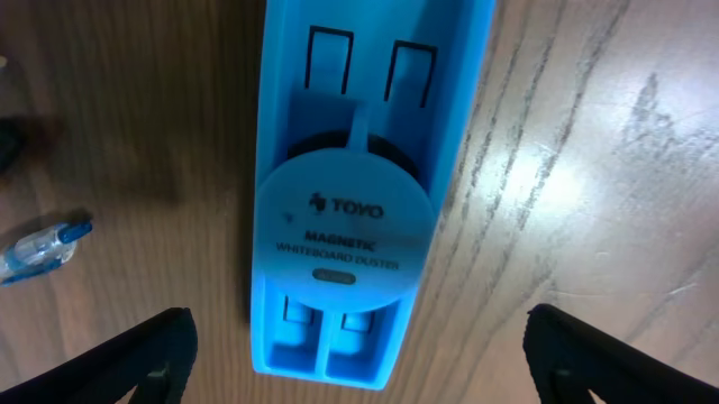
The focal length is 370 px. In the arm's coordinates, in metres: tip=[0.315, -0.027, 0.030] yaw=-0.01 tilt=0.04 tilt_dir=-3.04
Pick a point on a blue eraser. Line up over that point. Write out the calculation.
Blue eraser: pixel (373, 61)
Spot straight below the gripper: (358, 293)
Error right in the picture ≈ 0.003 m
Error up in the picture ≈ 0.064 m
Picture right, in the arm's axes = (cos(yaw), sin(yaw)) = (cos(-0.01), sin(-0.01)) = (1.000, -0.010)
Picture up, in the arm's axes = (-sin(yaw), cos(yaw)) = (0.010, 1.000)
Move = error right × picture right + error up × picture up = 0.003 × (1.000, -0.010) + 0.064 × (0.010, 1.000) = (0.004, 0.064) m
Target = tip + move = (0.315, -0.027) + (0.004, 0.064) = (0.319, 0.037) m
Length of the move = √(0.004² + 0.064²) = 0.064 m
Lined up to begin with (within 0.02 m)? 0.064 ≥ 0.02, so no
